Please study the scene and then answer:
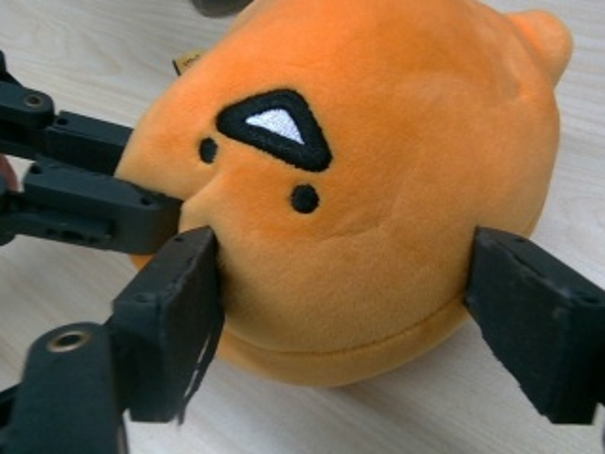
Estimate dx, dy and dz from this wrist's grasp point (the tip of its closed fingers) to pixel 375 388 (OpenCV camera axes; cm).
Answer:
(1.7, 5.3, 3.9)

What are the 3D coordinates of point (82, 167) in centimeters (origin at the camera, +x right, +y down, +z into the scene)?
(-7.1, -1.9, 13.2)

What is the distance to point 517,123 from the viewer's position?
100 mm

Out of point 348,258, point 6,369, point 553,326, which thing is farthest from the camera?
point 6,369

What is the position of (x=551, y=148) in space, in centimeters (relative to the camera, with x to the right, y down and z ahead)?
(6.2, -2.0, 10.2)

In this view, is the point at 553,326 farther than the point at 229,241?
No

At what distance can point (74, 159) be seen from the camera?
0.428 ft

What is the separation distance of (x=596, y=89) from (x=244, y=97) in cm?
19.1

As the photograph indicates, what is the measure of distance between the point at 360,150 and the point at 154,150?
0.157ft

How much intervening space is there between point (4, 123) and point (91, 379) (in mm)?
115

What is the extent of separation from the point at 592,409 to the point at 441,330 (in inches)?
1.41

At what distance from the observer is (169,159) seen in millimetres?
95

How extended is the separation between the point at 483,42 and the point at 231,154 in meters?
0.07

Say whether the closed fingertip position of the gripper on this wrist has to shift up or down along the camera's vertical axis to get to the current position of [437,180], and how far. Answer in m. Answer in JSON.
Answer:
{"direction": "up", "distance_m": 0.018}

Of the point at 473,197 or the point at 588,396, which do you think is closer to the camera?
the point at 588,396

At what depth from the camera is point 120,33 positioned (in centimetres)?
30.5

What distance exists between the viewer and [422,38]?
8.6 centimetres

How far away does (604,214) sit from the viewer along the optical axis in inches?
6.60

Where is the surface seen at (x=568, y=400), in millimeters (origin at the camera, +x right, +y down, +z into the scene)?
(45, 29, 68)

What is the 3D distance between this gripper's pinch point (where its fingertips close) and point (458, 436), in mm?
83

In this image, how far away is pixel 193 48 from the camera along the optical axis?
10.99 inches

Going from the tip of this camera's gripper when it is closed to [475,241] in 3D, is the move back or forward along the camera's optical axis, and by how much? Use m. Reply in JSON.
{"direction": "back", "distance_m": 0.019}

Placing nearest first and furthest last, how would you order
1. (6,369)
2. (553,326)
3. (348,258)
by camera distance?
1. (553,326)
2. (348,258)
3. (6,369)

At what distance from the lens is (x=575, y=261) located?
160mm

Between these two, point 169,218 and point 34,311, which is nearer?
point 169,218

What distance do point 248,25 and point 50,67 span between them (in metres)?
0.26

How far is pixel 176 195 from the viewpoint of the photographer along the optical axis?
0.318 feet
